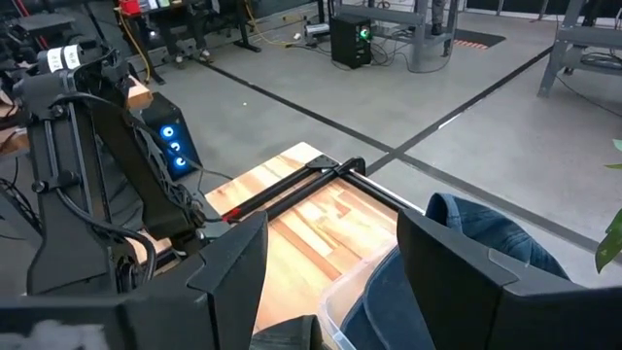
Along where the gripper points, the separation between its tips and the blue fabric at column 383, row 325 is 19.3cm.
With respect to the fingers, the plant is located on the right.
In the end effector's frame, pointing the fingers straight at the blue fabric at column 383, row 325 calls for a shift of 7.8cm to the right and 24.9cm down.
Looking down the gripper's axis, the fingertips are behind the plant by 6.8cm.
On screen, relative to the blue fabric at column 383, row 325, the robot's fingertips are higher.
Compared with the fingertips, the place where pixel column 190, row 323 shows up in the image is lower.
